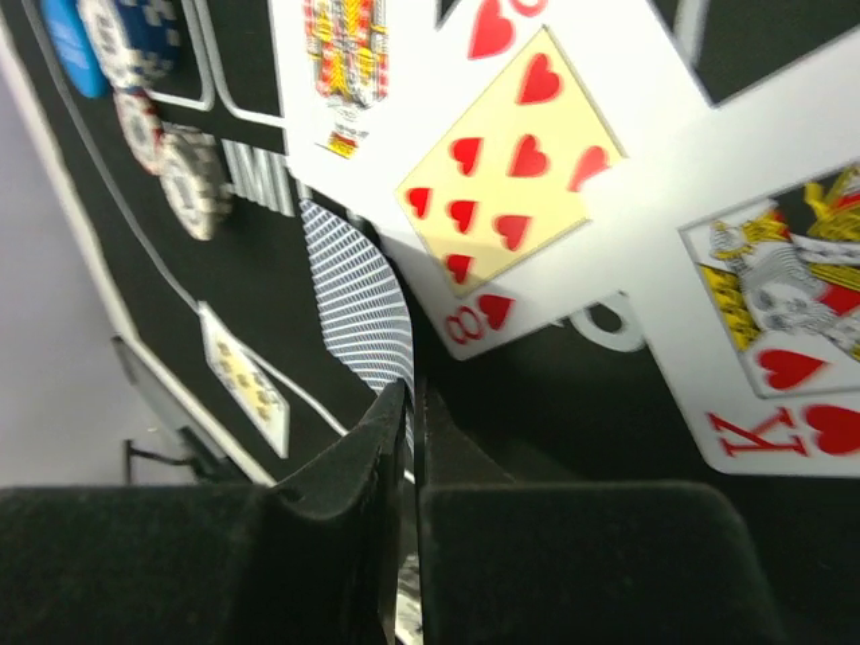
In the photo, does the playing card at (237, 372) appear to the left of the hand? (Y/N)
Y
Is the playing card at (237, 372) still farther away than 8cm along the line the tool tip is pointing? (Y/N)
Y
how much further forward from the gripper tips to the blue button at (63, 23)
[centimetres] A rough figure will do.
20
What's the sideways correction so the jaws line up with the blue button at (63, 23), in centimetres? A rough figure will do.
left: 17
